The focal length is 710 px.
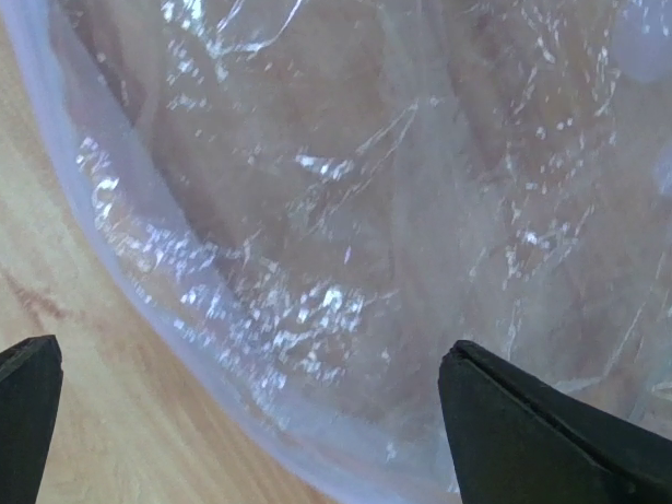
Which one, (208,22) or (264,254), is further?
(264,254)

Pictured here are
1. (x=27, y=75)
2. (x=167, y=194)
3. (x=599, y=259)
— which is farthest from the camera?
(x=599, y=259)

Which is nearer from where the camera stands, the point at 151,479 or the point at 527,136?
the point at 527,136

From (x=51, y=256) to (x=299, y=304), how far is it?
0.083 meters

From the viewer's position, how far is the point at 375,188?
0.220 meters

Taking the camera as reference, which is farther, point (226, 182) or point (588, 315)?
point (588, 315)

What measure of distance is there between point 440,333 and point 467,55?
9.2 centimetres

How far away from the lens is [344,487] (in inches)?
10.53

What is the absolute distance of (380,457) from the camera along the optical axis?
266 mm

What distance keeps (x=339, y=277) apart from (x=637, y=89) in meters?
0.103

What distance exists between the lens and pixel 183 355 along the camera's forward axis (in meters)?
0.239

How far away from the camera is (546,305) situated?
0.244 metres

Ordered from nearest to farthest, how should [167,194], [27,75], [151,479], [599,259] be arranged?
[27,75], [167,194], [599,259], [151,479]

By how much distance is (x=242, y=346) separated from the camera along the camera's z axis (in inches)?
9.43

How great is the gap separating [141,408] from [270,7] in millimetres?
144

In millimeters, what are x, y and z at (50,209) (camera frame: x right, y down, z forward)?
(-89, -13, 211)

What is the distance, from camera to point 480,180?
0.731 ft

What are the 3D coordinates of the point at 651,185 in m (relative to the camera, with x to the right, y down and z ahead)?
(0.096, -0.020, 0.230)

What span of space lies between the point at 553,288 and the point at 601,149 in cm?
4.7

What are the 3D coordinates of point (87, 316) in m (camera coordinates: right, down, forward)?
(-0.084, 0.022, 0.228)

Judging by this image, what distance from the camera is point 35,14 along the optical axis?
18.6 cm

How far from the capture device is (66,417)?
0.245 metres

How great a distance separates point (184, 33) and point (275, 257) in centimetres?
7.4
